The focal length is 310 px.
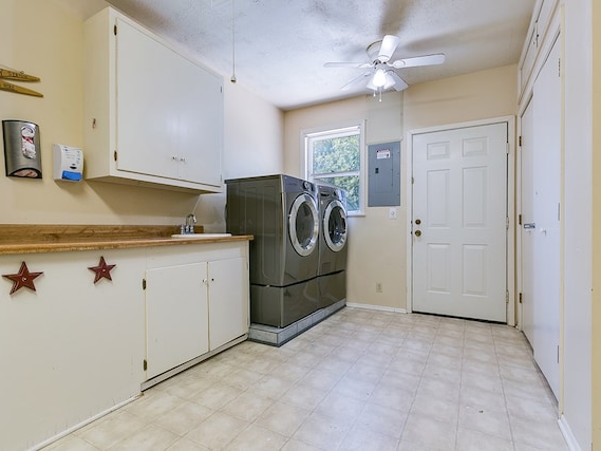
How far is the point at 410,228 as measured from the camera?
3494 millimetres

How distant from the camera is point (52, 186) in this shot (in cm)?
191

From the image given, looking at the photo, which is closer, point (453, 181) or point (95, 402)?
point (95, 402)

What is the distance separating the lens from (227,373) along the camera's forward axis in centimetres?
212

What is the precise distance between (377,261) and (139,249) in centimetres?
262

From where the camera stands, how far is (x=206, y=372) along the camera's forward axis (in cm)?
213

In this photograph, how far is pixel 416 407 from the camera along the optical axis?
1713 mm

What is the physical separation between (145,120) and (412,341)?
8.77 ft

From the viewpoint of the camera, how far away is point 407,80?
11.0 feet

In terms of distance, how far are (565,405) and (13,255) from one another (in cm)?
260

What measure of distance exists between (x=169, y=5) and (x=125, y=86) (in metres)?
0.72

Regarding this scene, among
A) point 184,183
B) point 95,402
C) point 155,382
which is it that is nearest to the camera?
point 95,402

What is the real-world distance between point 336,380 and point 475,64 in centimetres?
314

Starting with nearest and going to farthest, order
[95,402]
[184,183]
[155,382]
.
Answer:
[95,402], [155,382], [184,183]

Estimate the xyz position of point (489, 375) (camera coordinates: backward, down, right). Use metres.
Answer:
(-2.05, 0.99, 1.26)

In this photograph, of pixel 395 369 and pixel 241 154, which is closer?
pixel 395 369

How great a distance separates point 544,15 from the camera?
1.90 metres

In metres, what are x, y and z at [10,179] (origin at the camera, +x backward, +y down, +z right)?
(-1.74, -0.26, -1.59)

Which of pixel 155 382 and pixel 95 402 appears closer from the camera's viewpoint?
pixel 95 402

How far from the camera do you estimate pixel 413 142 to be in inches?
137

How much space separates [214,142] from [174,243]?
1.06m

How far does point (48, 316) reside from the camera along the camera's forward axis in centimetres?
145

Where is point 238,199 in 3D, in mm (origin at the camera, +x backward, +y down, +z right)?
(-2865, -242, -567)
